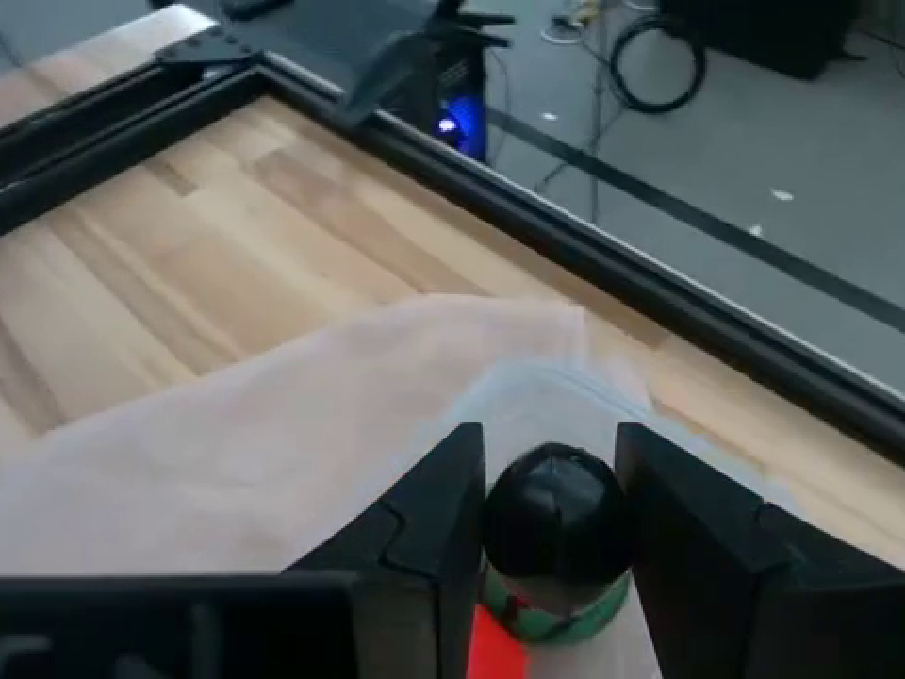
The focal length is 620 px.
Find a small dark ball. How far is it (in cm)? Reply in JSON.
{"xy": [555, 512], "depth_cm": 8.9}
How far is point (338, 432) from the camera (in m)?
0.280
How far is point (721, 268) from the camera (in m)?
1.453
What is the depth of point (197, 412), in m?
0.285
